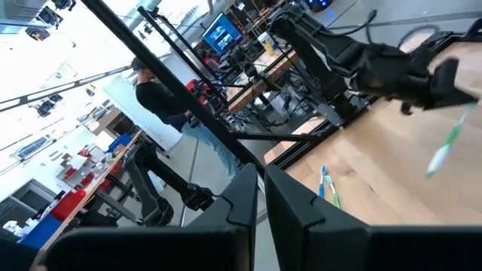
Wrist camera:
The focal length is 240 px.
Question: 0.8 meters of clearance, enough for the monitor?
(A) No
(B) Yes
Answer: (B)

